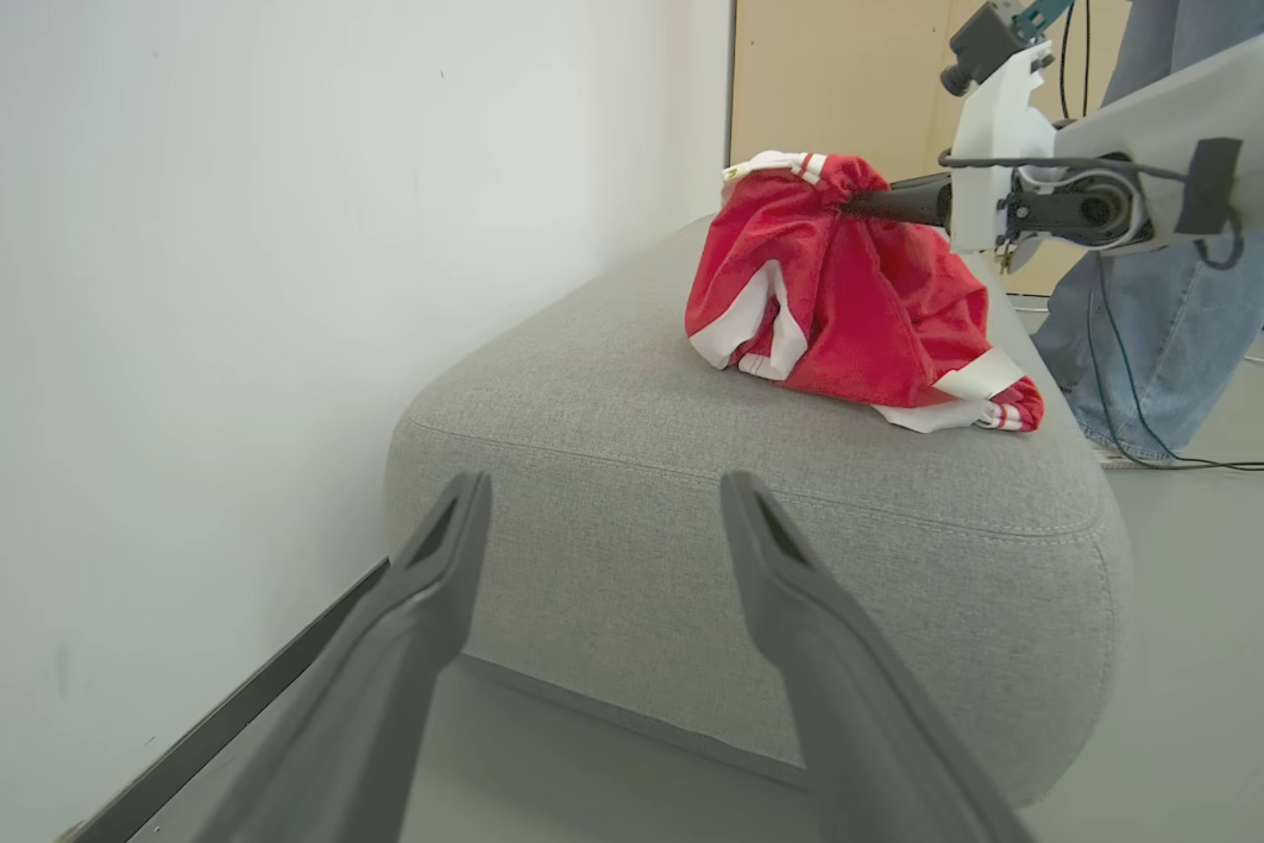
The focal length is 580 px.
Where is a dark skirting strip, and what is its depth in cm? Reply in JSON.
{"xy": [249, 697], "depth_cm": 65.3}
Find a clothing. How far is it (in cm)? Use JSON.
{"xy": [854, 303], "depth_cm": 40.1}
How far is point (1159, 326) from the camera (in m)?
0.88
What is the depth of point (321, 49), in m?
0.58
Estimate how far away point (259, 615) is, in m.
0.65
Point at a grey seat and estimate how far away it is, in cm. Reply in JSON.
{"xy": [690, 470], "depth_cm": 41.4}
